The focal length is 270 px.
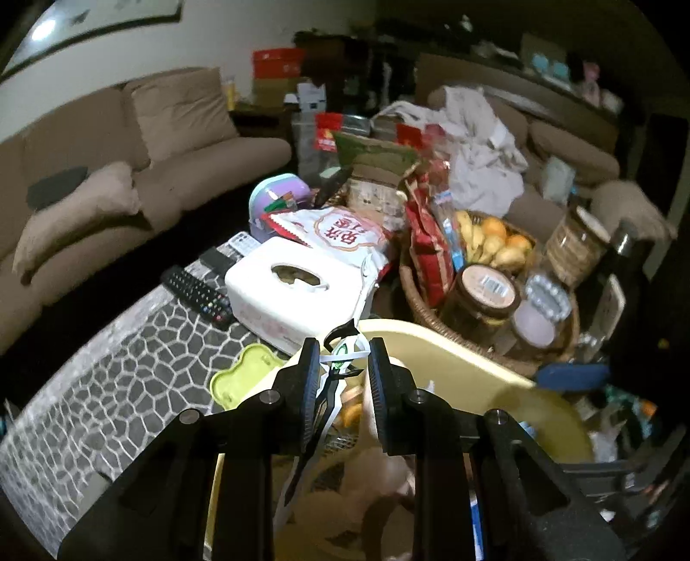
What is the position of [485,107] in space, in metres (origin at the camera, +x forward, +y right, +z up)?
(1.006, 0.727, 0.869)

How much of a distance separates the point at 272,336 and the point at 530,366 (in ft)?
1.065

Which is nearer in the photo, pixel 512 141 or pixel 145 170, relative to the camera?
pixel 145 170

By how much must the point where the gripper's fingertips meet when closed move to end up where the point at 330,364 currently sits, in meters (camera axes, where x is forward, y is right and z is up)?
(-0.013, -0.005, -0.004)

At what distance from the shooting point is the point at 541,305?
310 mm

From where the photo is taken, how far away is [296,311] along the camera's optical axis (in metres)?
0.278

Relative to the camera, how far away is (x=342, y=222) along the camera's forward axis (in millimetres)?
461

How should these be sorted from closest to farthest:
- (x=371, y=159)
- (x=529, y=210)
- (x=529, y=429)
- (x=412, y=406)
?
1. (x=412, y=406)
2. (x=529, y=429)
3. (x=371, y=159)
4. (x=529, y=210)

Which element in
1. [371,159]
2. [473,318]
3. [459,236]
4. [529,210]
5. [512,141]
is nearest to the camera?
[473,318]

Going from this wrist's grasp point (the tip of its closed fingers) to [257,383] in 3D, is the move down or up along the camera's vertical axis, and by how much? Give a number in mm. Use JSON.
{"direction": "down", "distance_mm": 41}

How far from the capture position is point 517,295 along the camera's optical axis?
0.989 ft

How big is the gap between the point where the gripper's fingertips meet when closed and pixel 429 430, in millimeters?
72

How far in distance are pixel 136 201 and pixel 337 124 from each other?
60.5cm

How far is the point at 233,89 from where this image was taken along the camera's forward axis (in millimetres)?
1332

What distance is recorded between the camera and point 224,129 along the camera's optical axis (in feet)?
3.825

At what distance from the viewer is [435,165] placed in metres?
0.494

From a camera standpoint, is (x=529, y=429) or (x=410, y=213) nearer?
(x=529, y=429)

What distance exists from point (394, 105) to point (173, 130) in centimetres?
111.2

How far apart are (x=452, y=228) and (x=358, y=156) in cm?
21.8

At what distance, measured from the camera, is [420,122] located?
3.545ft

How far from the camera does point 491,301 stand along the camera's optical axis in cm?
29.1

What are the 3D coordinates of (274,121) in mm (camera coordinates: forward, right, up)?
(1135, -340, 783)

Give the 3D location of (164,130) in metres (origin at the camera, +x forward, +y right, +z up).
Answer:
(0.937, -0.874, 0.724)

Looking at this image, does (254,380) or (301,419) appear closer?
(301,419)

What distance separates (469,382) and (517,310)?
0.201 meters

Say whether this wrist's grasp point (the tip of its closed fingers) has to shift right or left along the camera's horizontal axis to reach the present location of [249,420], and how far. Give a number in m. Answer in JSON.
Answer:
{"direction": "left", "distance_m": 0.027}

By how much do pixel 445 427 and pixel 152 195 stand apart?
1.017m
